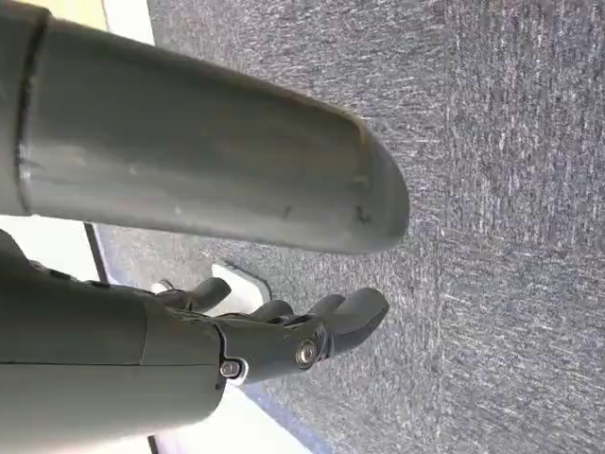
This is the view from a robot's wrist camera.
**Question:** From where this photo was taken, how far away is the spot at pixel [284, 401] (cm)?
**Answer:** The spot at pixel [284, 401] sits about 128.7 centimeters away.

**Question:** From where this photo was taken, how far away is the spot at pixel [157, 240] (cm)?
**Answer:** The spot at pixel [157, 240] sits about 168.3 centimeters away.

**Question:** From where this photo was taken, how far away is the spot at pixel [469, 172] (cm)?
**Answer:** The spot at pixel [469, 172] sits about 61.9 centimeters away.

